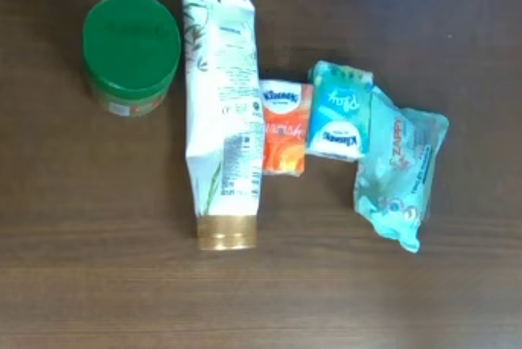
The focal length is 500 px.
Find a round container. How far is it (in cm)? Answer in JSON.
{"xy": [131, 34], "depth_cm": 32.8}
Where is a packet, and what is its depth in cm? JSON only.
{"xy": [394, 171], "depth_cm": 41.1}
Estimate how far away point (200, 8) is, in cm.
38.1
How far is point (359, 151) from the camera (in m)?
0.416
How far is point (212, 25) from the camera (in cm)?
38.2
